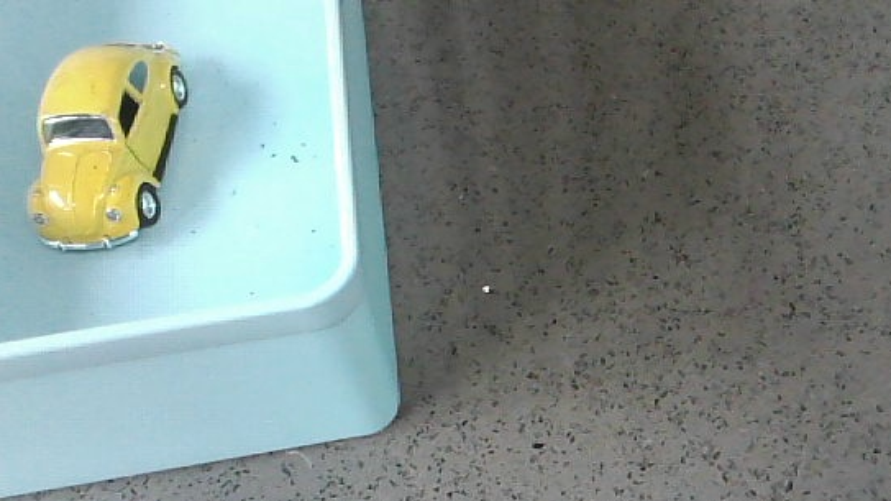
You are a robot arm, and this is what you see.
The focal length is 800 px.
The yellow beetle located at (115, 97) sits 33 cm from the camera.
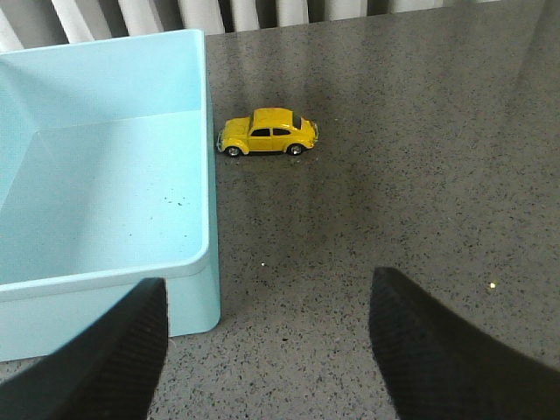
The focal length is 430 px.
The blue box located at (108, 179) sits 46 cm from the camera.
